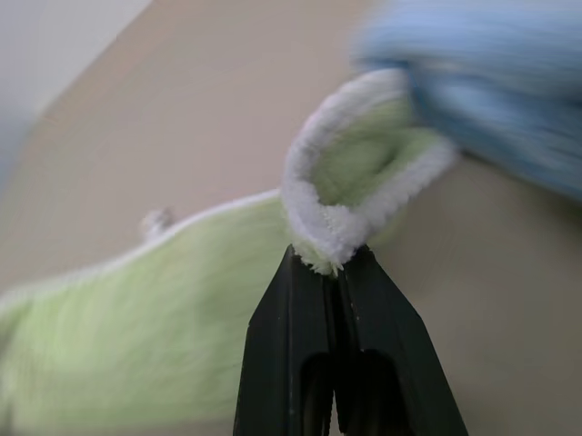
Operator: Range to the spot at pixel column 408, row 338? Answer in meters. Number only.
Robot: 0.063
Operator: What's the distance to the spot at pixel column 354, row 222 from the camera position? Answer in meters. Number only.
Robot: 0.078
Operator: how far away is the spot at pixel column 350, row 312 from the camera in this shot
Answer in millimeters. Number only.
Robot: 66
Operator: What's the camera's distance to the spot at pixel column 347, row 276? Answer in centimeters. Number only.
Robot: 6.9
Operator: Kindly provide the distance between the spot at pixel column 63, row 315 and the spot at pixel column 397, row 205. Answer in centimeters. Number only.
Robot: 30.2
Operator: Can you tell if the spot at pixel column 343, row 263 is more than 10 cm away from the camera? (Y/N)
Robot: N
